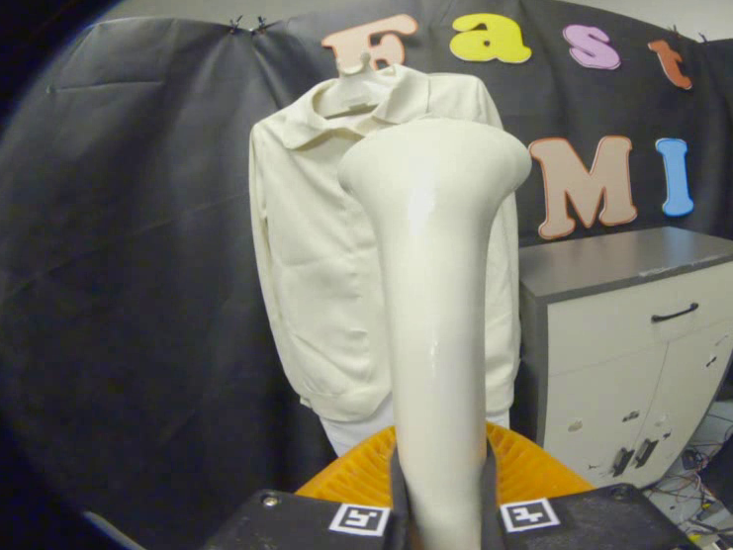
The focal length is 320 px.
depth reading for the surface at (632, 244) (millimetres): 507
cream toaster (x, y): cream toaster not visible
depth reading for the cream collared garment at (312, 255) (millimetres): 488
